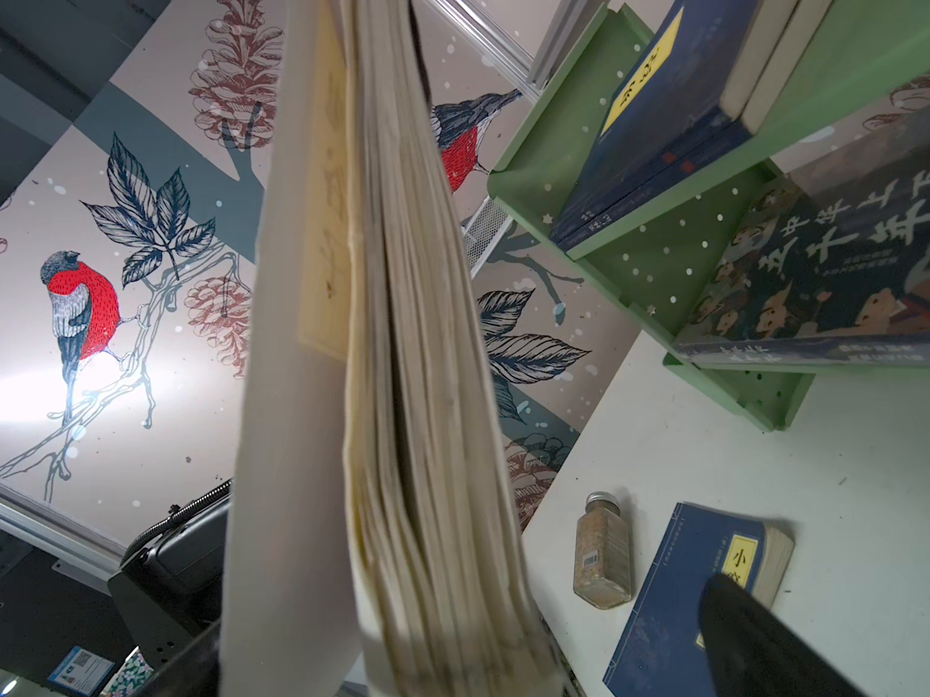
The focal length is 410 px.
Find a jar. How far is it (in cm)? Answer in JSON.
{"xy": [603, 531], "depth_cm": 47.1}
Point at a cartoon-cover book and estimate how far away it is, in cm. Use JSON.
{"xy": [912, 254], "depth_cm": 21.4}
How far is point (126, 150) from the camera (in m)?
0.646
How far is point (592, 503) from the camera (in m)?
0.517
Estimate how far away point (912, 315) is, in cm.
19.7
